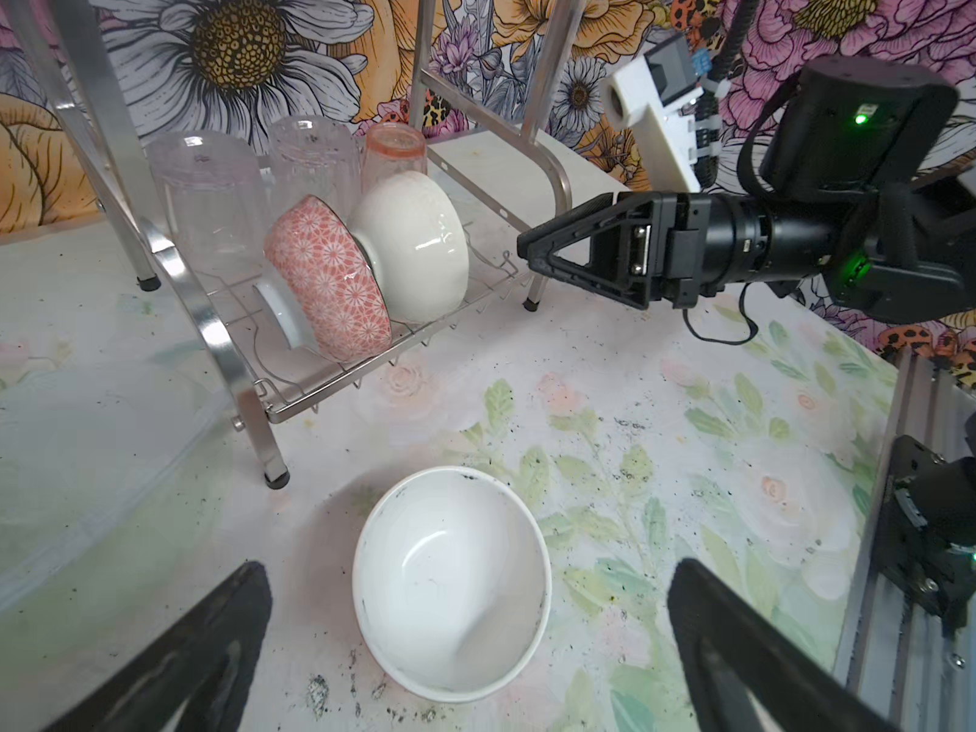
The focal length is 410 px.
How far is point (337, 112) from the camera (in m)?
0.57
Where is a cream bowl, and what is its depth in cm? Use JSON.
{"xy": [452, 570], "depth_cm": 29.2}
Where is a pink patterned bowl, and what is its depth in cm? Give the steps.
Pixel: (310, 247)
Endpoints: (275, 315), (366, 261)
Apparent size = √((366 - 275)² + (315 - 261)²) = 106 px
True size ≈ 6.7 cm
Distance = focal length · true size / apparent size = 410 · 6.7 / 106 = 25.9 cm
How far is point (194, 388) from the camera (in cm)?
33.2
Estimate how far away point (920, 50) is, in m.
0.49
